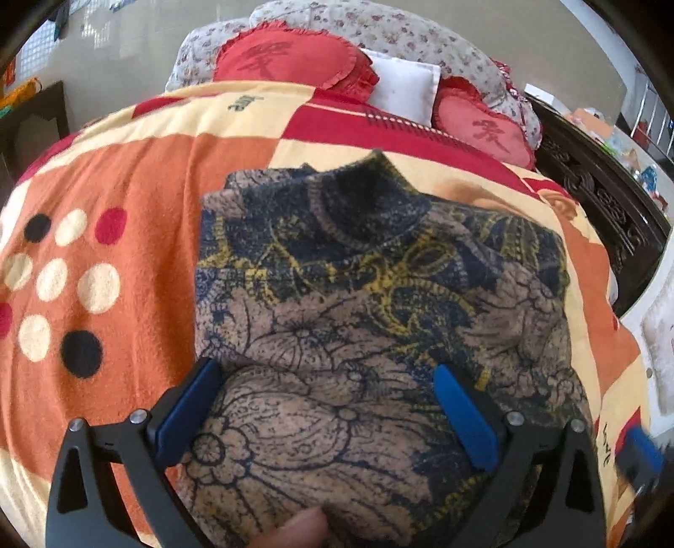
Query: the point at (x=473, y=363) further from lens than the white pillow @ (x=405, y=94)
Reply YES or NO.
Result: NO.
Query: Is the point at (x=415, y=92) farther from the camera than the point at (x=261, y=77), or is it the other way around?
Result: The point at (x=415, y=92).
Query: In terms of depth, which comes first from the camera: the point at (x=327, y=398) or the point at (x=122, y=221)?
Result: The point at (x=327, y=398).
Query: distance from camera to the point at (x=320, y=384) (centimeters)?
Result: 9.8 cm.
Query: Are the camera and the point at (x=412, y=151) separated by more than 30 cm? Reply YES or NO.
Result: NO.
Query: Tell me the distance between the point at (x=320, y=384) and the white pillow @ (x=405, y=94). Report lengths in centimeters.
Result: 67.5 cm.
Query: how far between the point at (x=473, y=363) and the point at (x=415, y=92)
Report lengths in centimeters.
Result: 68.3 cm.
